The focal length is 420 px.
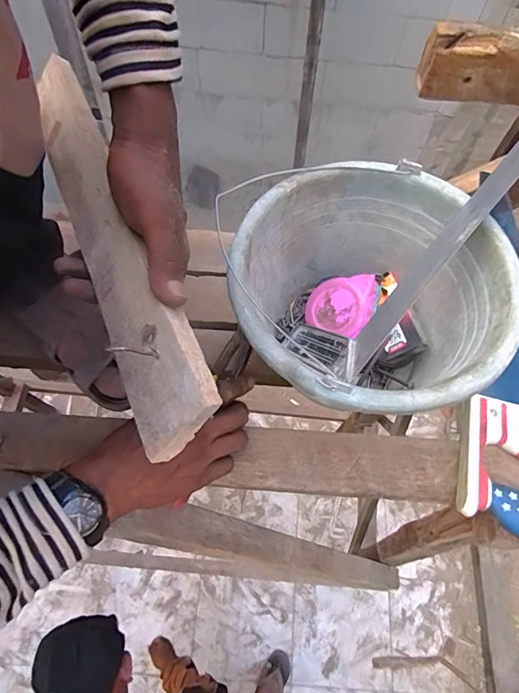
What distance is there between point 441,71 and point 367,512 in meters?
1.026

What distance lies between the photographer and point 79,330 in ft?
1.431

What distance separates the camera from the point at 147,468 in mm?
342

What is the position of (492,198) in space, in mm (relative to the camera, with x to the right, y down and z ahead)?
(196, -124, 353)

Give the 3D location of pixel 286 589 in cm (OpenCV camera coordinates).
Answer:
(10.9, 98.1, 168.8)

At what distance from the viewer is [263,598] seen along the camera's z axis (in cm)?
166.7

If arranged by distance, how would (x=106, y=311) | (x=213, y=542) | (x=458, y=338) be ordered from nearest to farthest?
(x=106, y=311)
(x=458, y=338)
(x=213, y=542)

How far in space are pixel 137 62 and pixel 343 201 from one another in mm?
229

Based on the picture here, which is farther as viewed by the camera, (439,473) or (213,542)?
(213,542)

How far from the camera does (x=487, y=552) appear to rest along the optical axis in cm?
164.0

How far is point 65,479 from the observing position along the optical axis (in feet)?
1.014

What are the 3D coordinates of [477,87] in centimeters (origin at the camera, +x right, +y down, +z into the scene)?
(20.3, -24.0, 39.2)

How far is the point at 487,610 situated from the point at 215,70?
2.556 metres

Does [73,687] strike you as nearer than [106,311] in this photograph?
No

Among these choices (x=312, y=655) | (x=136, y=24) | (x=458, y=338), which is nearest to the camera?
(x=136, y=24)

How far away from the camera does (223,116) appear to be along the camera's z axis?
2077 mm

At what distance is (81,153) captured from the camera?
338 millimetres

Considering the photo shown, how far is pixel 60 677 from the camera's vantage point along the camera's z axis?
75.1cm

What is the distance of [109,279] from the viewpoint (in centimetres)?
30.7

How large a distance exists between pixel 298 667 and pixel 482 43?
6.179ft

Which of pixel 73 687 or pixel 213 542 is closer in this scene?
pixel 213 542

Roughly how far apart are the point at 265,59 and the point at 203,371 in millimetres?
2006

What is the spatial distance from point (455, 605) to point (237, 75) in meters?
2.437
